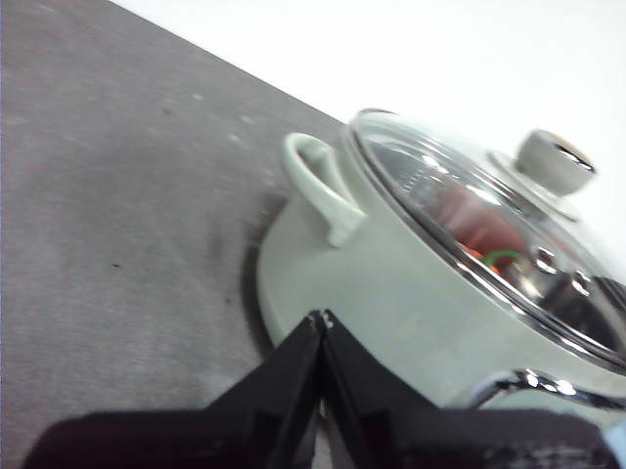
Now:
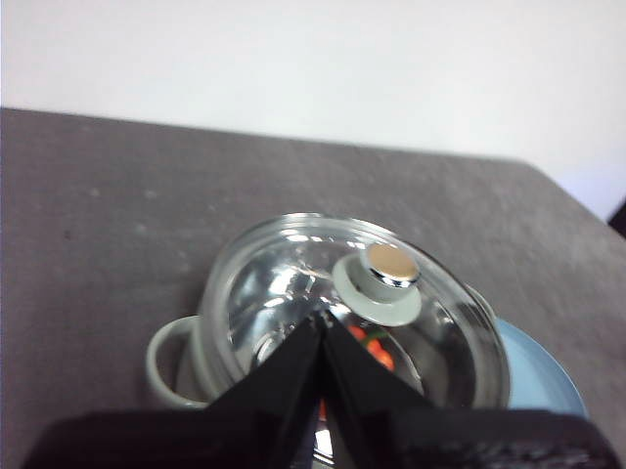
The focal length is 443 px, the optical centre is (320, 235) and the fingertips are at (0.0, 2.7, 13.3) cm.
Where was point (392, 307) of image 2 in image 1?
[555, 199]
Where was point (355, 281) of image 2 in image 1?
[521, 161]
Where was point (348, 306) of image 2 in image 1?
[504, 188]
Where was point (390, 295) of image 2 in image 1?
[569, 178]
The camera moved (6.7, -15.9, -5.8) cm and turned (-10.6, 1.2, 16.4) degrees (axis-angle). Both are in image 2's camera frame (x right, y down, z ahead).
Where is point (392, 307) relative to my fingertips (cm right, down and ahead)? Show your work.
Match in image 1: (555, 199)
Lens distortion: small
With the camera's turn undone = (555, 199) rotated by (10.6, -1.2, -16.4) degrees = (522, 49)
Disparity in y = 49 - 307 = -258 px
Pixels from centre = 49 - 235 = -186 px
Depth = (focal length * move down - pixels from centre * move ahead) / disparity = (443 * (-15.9) - (-186) * (-5.8)) / (-258) = (-7043.7 - 1078.8) / (-258) = -8122.5 / (-258) = 31.5 cm
Right of the camera = (x - centre x) * depth / focal length = (392 - 320) * 31.5 / 443 = 5.1 cm
Down from the camera = (y - centre y) * depth / focal length = (307 - 235) * 31.5 / 443 = 5.1 cm
Offset = (right, down, depth) - fingertips = (5.1, 5.1, 31.5) - (0.0, 2.7, 13.3) = (5.1, 2.4, 18.2) cm
Between the fingers? no
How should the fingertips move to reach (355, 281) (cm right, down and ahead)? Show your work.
Match in image 1: (521, 161)
Lens distortion: small
With the camera's turn undone = (521, 161) rotated by (10.6, -1.2, -16.4) degrees = (480, 18)
Disparity in y = 18 - 281 = -263 px
Pixels from centre = 18 - 235 = -217 px
Depth = (focal length * move down - pixels from centre * move ahead) / disparity = (443 * (-15.9) - (-217) * (-5.8)) / (-263) = (-7043.7 - 1258.6) / (-263) = -8302.3 / (-263) = 31.6 cm
Right of the camera = (x - centre x) * depth / focal length = (355 - 320) * 31.6 / 443 = 2.5 cm
Down from the camera = (y - centre y) * depth / focal length = (281 - 235) * 31.6 / 443 = 3.3 cm
Offset = (right, down, depth) - fingertips = (2.5, 3.3, 31.6) - (0.0, 2.7, 13.3) = (2.5, 0.6, 18.3) cm
Between the fingers? no
